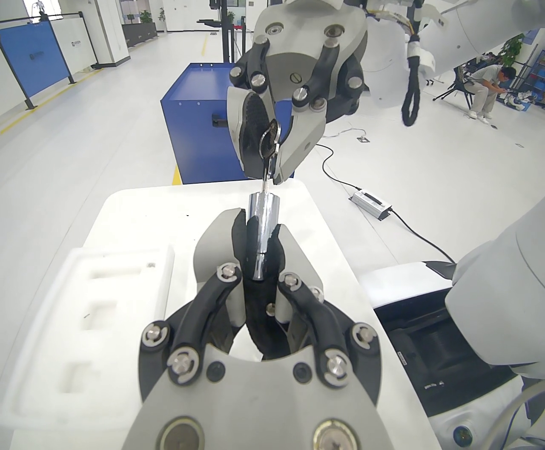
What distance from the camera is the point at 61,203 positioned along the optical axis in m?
1.419

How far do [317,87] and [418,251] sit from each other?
1.562 metres

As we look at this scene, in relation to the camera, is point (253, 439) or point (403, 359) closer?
point (253, 439)

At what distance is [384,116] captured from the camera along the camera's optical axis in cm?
298.2

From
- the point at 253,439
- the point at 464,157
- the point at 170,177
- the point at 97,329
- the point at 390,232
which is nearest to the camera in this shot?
the point at 253,439

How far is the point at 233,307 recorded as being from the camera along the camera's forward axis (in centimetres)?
9.1

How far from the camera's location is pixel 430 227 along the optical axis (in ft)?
4.761

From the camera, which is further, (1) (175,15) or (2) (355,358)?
(1) (175,15)

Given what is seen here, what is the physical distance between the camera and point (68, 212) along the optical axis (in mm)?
1360

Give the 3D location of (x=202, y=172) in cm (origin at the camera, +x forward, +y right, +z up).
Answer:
(68.1, -19.3, 18.9)

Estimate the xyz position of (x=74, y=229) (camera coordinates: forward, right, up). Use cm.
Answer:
(125.4, -119.6, -0.5)

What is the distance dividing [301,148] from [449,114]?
491.9 centimetres

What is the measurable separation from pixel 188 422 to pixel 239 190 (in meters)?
0.608

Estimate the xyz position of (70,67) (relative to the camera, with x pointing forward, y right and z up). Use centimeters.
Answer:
(362.1, -376.7, 320.3)

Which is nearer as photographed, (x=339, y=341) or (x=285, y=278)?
(x=339, y=341)

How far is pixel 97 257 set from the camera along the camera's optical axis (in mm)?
399

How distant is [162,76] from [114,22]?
2293mm

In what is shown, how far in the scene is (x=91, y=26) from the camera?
3.877 meters

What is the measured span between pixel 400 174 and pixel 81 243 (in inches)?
103.34

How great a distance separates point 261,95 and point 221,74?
0.933 m

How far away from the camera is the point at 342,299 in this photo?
15.77 inches

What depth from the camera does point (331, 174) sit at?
1.877m

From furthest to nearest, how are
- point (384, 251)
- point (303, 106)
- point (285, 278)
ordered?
point (384, 251) → point (303, 106) → point (285, 278)
